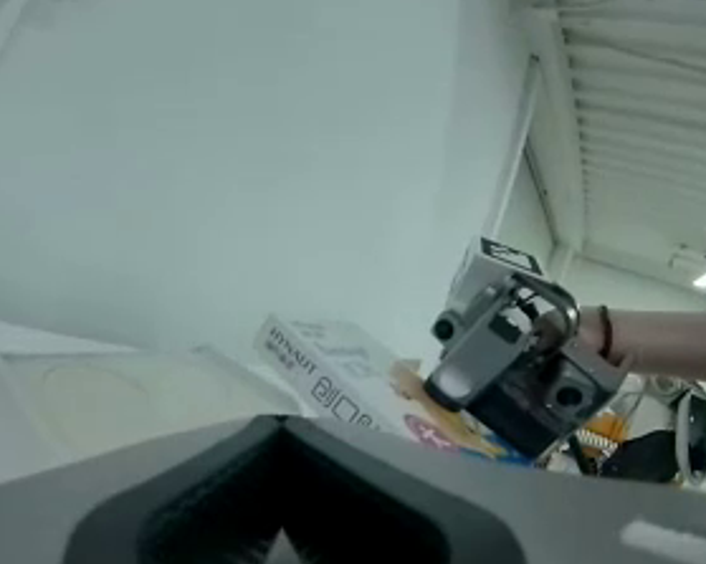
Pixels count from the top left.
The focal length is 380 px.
The surface at 550,190 appears at a camera distance of 351 cm.
The surface at 183,314 sits 67 cm from the camera.
The estimated depth of the surface at 403,26 from the camera is 91 cm.
Of the surface at 168,357 and the surface at 621,130, the one in front from the camera's view is the surface at 168,357.
The surface at 183,314 and the surface at 145,282 sit about 11 cm from each other.
Going straight from the surface at 403,26 to the surface at 621,130 covers 252 cm.
